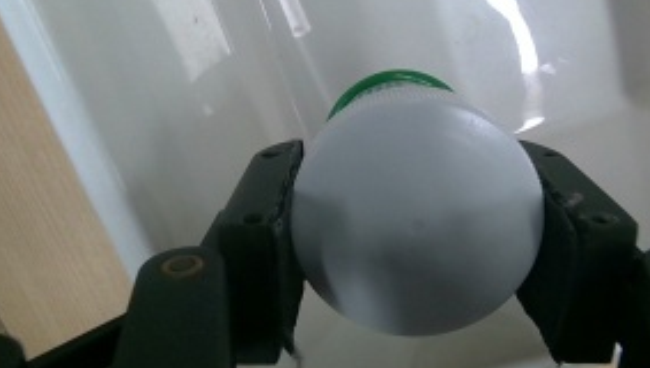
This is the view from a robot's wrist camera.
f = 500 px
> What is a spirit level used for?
It is used to check whether a surface is perfectly horizontal or vertical.
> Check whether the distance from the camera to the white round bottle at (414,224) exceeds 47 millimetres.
Yes.
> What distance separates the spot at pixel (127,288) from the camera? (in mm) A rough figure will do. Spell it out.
Two hundred fifty millimetres.
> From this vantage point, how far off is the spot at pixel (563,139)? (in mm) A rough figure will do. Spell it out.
One hundred ninety-eight millimetres.
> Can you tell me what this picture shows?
A dark two-jawed gripper is holding a round, whitish object with a bit of green behind it, over a shiny white surface with a wood-toned area at the left.
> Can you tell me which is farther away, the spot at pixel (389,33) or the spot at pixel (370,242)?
The spot at pixel (389,33).
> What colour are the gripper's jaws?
The gripper's jaws are black.
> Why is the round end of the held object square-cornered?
It isn't; it has a smooth, circular outline.
